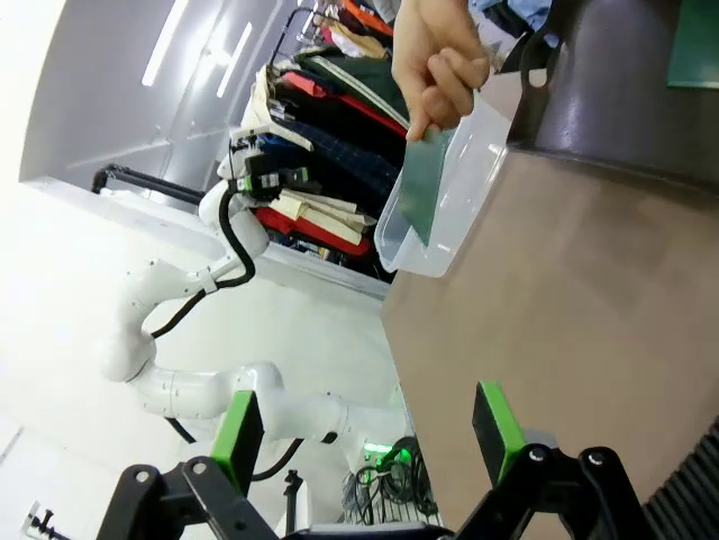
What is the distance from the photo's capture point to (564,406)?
0.333m

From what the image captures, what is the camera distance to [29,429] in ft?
6.751

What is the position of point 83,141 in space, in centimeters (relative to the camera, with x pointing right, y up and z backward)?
(-179.5, 89.4, -209.6)

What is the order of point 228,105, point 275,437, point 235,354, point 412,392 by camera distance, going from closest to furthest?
point 412,392
point 275,437
point 235,354
point 228,105

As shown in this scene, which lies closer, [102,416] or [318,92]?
[318,92]

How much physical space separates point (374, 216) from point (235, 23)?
3.607m

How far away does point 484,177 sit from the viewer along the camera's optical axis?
0.611 m

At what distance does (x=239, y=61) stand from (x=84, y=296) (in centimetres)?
431.9

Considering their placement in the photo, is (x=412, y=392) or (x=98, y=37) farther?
(x=98, y=37)

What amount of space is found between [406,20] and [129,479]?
14.60 inches

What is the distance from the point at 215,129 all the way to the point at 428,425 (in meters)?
5.600

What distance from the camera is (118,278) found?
177.8 cm

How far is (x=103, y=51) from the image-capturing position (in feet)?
5.975

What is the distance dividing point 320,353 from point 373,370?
286 mm

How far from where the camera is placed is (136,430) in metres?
2.094

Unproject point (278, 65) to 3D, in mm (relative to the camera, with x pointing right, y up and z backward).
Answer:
(-391, 1011, -1720)

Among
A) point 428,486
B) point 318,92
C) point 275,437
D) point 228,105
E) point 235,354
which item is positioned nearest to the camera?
point 428,486

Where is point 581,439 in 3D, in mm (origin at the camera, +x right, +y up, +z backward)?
(192, -139, -297)

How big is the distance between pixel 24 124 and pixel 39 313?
104.7 cm

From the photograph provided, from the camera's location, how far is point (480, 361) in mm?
501

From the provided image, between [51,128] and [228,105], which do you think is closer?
[51,128]

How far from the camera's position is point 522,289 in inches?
18.37

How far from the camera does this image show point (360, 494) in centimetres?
91.8
